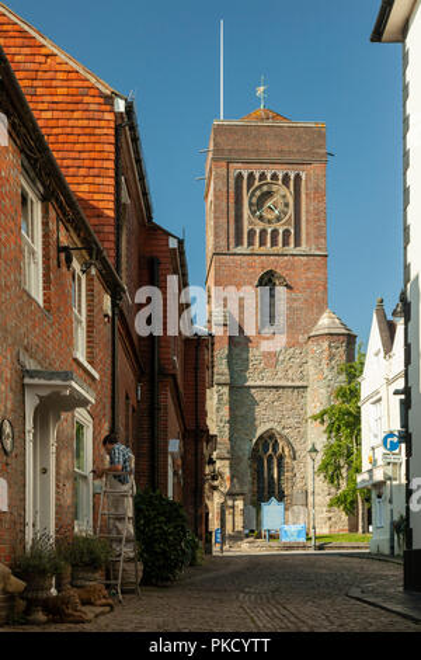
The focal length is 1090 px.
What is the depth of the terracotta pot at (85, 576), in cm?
1196.1
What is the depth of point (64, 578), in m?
11.19
